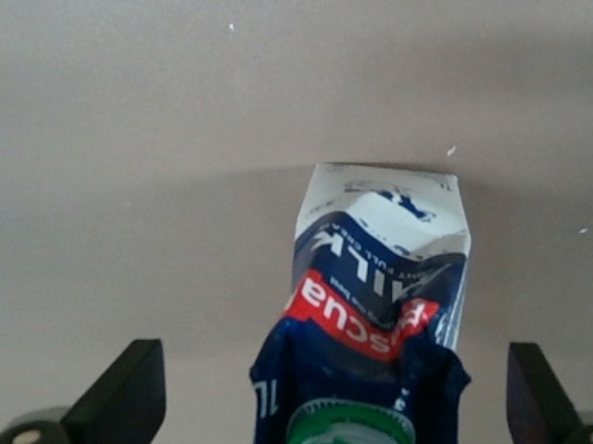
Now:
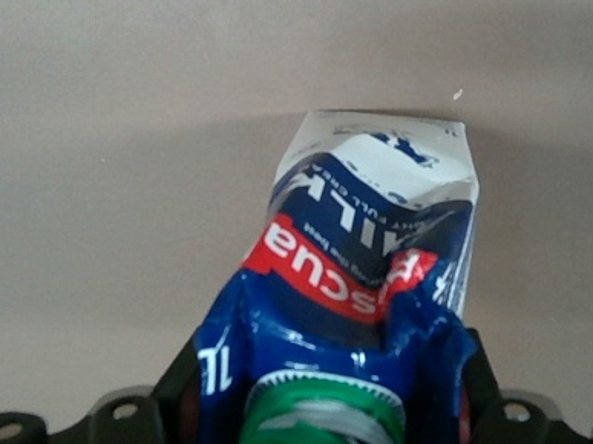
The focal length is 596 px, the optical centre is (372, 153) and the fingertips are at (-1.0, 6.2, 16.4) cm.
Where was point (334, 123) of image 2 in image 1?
[343, 178]
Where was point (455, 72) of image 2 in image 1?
[450, 128]
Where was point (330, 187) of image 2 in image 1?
[347, 243]
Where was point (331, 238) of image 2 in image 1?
[351, 288]
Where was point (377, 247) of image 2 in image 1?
[387, 295]
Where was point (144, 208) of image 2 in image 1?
[165, 249]
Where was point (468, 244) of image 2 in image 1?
[461, 289]
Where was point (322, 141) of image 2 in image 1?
[336, 199]
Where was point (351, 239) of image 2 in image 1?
[366, 289]
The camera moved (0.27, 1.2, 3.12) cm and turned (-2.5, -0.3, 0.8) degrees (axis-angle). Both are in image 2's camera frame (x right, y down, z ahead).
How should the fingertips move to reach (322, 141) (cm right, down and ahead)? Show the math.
Same point in image 1: (336, 199)
Lens distortion: small
Without the rotation = (336, 199) rotated by (2.5, 0.3, -0.8) degrees = (340, 173)
Disparity in y = 173 − 141 = 32 px
Pixels from centre = 173 − 153 = 20 px
Depth = (focal length × move down − pixels from centre × move ahead) ÷ disparity = (596 × 1.2 − 20 × 3.12) ÷ 32 = (715.2 − 62.4) ÷ 32 = 652.8 ÷ 32 = 20.4 cm
Right of the camera = (x − centre x) × depth ÷ focal length = (322 − 372) × 20.4 ÷ 596 = -1.7 cm
Down from the camera = (y − centre y) × depth ÷ focal length = (141 − 153) × 20.4 ÷ 596 = -0.4 cm
From the fingertips = (right, down, depth) − fingertips = (-1.7, -0.4, 20.4) − (-1.0, 6.2, 16.4) = (-0.7, -6.6, 4.0) cm
Is that point where the fingertips would close? no
